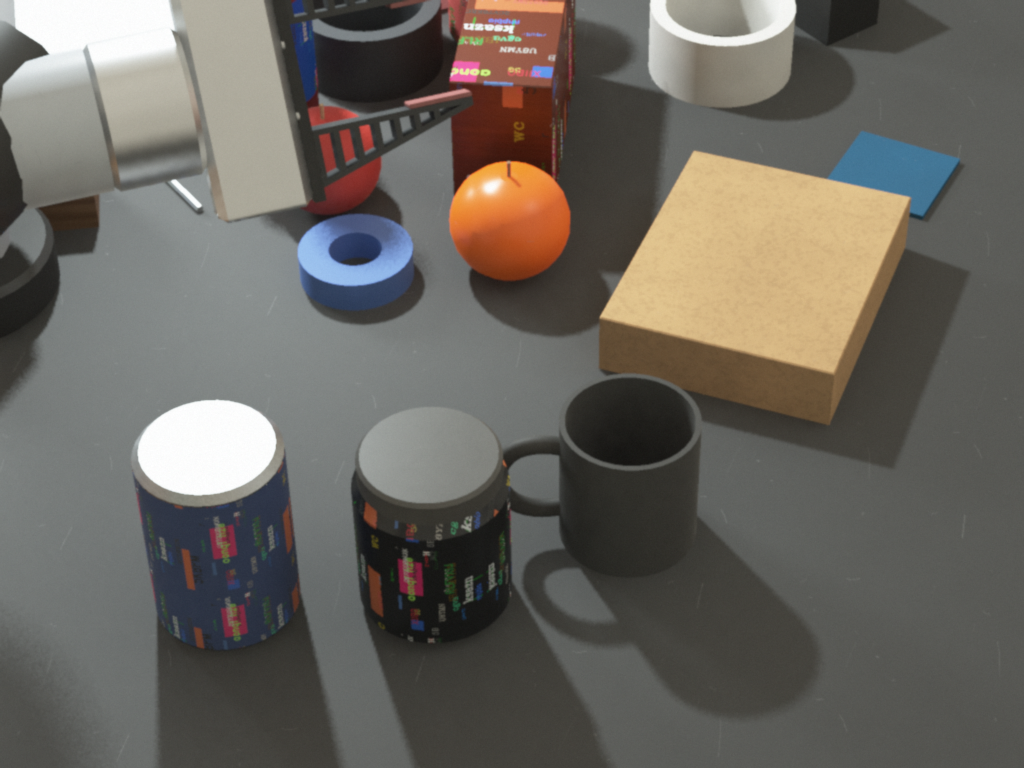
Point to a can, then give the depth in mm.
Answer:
(217,524), 1090 mm

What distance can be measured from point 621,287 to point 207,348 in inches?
9.55

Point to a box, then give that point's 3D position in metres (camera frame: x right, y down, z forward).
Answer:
[756,286], at (0.139, -0.055, 1.302)

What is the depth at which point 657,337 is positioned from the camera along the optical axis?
4.190ft

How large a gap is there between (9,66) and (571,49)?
521mm

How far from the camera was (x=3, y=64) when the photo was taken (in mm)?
1047

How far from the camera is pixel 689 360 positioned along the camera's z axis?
127.9 centimetres

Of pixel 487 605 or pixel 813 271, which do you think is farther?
pixel 813 271

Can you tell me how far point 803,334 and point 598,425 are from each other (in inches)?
5.58

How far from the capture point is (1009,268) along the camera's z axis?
1.37 metres

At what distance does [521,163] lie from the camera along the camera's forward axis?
135.7cm

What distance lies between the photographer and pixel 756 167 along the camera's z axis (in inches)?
54.60

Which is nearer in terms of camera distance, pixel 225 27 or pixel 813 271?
pixel 225 27

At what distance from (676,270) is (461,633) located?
28.0cm

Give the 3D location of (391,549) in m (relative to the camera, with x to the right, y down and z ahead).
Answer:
(-0.058, 0.080, 1.109)

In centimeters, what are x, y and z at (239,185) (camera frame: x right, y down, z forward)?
(-12.9, -9.4, 108.4)

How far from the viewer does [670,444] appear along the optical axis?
120.7 cm

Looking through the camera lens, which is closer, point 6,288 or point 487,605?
point 487,605

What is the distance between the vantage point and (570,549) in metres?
1.20
